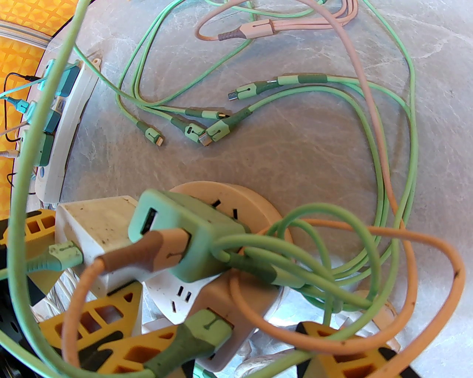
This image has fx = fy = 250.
Would the camera flash's light be weaker by the time it reached the white power strip near [67, 122] than at the mint-green adapter near [204, 246]?
yes
Which side edge of the image does the white power strip near [67, 122] manage to be nearer to than the round beige-and-white socket near [240, 199], left or right?
left
An arrow in the image starts at the pinkish adapter near [214, 297] and ends at the white plug near [92, 226]. Ignoring vertical movement, which way does it point, right or left?
left
If you rotated the image a full 360 degrees, which side of the round beige-and-white socket near [240, 199] would the white power strip near [67, 122] be on, left or right?
left
To centre the white plug near [92, 226] by extending the frame, which side should I extend, right or left?
left
Suppose a cable pulls the white power strip near [67, 122] and the round beige-and-white socket near [240, 199] toward the lens at the same speed. Does the white power strip near [67, 122] arrive first?
no
